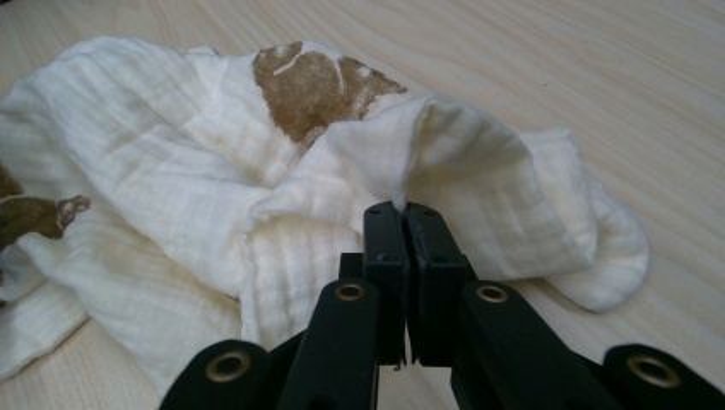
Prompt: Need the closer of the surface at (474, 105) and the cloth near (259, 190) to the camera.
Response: the cloth near (259, 190)

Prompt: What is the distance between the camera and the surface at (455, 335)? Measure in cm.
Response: approx. 7.3 centimetres

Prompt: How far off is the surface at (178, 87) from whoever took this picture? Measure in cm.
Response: approx. 16.7 centimetres

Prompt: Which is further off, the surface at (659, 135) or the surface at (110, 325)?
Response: the surface at (659, 135)

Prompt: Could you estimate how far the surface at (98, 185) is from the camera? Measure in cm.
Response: approx. 12.9 centimetres

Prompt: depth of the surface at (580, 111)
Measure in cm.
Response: approx. 16.8 centimetres

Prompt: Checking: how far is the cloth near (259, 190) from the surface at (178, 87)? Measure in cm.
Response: approx. 9.2 centimetres

